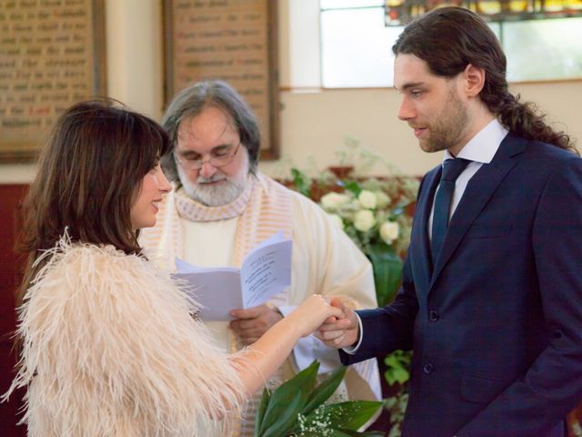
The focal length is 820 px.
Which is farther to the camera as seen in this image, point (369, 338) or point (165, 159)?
point (165, 159)

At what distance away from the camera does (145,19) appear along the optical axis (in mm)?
4820

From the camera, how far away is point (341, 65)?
195 inches

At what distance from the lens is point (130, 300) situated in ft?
5.93

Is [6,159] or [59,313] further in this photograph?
[6,159]

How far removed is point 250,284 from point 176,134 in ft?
2.57

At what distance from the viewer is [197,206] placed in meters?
3.06

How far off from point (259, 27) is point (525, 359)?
3190mm

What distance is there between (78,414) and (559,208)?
122 centimetres

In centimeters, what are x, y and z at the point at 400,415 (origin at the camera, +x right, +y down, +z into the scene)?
(48, 86, 359)

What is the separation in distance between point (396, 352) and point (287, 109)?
6.09 ft

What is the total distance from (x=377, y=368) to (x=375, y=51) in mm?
2326

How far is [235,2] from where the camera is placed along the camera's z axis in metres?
4.82

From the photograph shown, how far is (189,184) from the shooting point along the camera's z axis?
9.91 ft

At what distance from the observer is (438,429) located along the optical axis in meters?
2.18

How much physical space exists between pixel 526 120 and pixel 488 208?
28 cm

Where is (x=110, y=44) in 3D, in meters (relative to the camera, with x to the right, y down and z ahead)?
(-1.01, -0.97, 4.59)

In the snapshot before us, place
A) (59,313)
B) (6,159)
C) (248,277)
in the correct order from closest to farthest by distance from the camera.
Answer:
(59,313) < (248,277) < (6,159)

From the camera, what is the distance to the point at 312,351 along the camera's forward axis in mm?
2865

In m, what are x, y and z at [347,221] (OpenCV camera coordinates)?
(0.25, 0.01, 3.63)

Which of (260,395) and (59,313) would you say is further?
(260,395)

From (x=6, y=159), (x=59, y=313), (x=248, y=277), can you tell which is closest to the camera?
(x=59, y=313)

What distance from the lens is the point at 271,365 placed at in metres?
1.97
